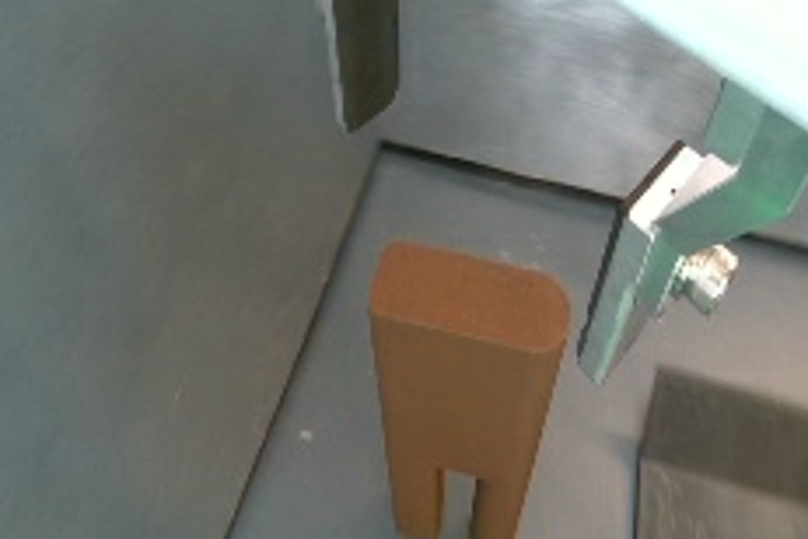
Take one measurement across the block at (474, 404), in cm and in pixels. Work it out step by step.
Physical size ≈ 6.0 cm
Opposite edges: (378, 381), (544, 422)
Size in the image = √((544 - 378)² + (422 - 381)²) = 171 px
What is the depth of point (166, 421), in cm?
26.9
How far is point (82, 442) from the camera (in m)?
0.24
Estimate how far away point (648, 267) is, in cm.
10.6
